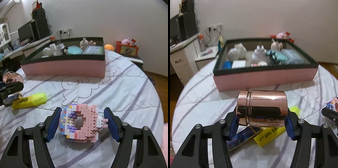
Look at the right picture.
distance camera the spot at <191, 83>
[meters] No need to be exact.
approximately 0.21 m
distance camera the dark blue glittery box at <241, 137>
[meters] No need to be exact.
approximately 0.11 m
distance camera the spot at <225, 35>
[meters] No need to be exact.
approximately 1.10 m
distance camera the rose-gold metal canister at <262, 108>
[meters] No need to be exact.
approximately 0.09 m
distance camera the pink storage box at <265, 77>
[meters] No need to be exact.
approximately 0.19 m
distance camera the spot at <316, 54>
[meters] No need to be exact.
approximately 1.53 m
